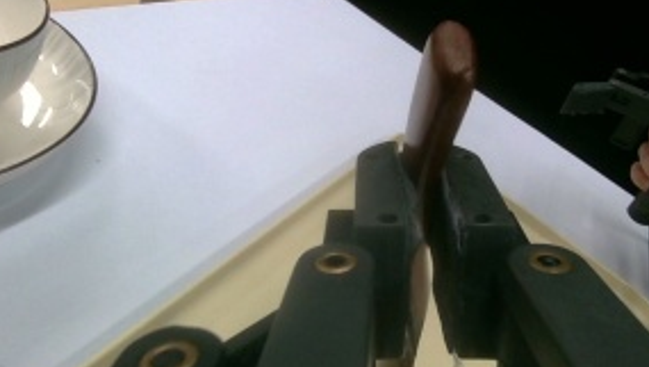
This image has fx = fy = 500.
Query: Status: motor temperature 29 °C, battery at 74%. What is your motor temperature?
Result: 29 °C
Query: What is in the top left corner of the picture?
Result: A white cup with a dark rim
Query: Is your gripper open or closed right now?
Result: Your gripper is closed around an object.
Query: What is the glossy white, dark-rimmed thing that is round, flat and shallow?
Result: It is a saucer.
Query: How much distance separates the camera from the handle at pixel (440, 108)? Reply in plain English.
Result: Close to 8.4 centimeters.
